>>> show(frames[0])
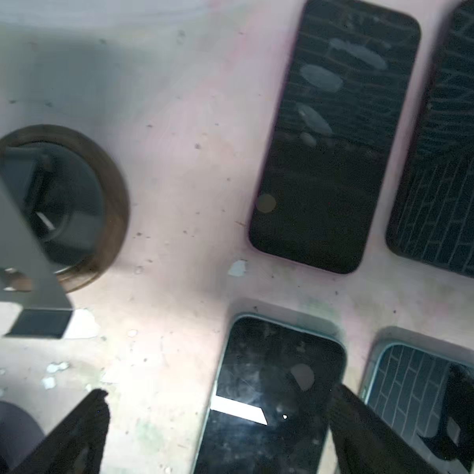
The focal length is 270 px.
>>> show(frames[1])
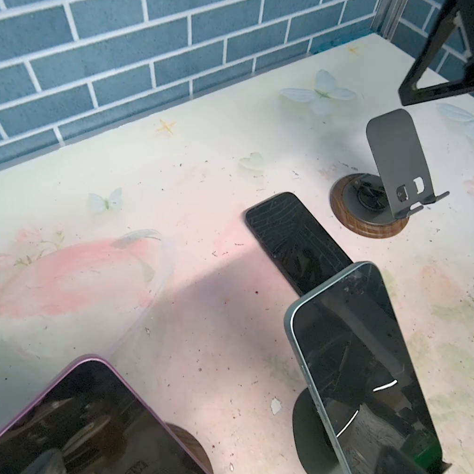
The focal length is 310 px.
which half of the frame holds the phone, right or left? right
